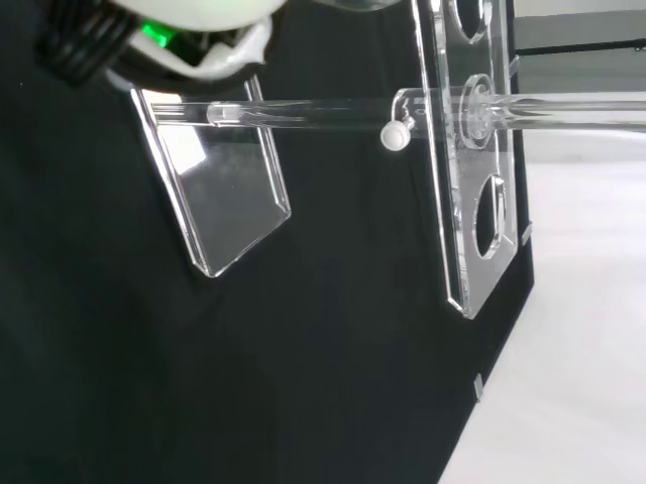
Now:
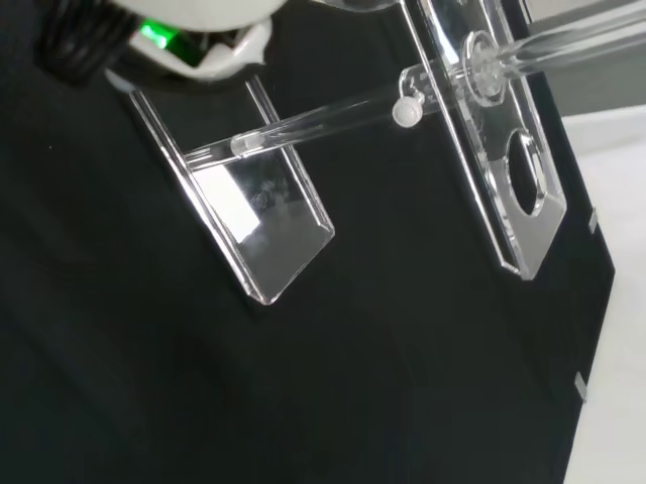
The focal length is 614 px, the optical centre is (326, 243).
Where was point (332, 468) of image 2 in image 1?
[239, 438]
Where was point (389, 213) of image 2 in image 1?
[345, 201]
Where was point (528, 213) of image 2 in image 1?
[483, 254]
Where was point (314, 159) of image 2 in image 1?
[285, 136]
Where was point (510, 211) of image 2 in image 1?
[468, 250]
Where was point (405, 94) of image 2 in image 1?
[396, 115]
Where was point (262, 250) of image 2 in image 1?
[216, 215]
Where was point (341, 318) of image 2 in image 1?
[278, 297]
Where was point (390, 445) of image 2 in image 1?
[297, 422]
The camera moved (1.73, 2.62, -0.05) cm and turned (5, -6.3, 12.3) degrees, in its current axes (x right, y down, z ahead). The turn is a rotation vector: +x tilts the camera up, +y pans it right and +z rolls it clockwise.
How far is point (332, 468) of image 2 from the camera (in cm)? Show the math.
Same point in image 1: (239, 438)
Lens distortion: small
Corrected for the turn = (239, 438) rotated by (-5, 6.3, -12.3) degrees = (355, 504)
Parallax in y = 504 - 468 = 36 px
Pixels from centre = 504 - 243 = 261 px
Depth = (focal length · move down - pixels from centre · move ahead) / parallax = (614 · 2.62 - 261 · (-0.05)) / 36 = (1608.68 - (-13.05)) / 36 = 1621.73 / 36 = 45.0 cm
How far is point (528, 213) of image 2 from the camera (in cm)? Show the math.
Same point in image 1: (483, 254)
Lens distortion: small
Corrected for the turn = (483, 254) rotated by (-5, 6.3, -12.3) degrees = (562, 266)
Parallax in y = 266 - 213 = 53 px
Pixels from centre = 266 - 243 = 23 px
Depth = (focal length · move down - pixels from centre · move ahead) / parallax = (614 · 2.62 - 23 · (-0.05)) / 53 = (1608.68 - (-1.15)) / 53 = 1609.83 / 53 = 30.4 cm
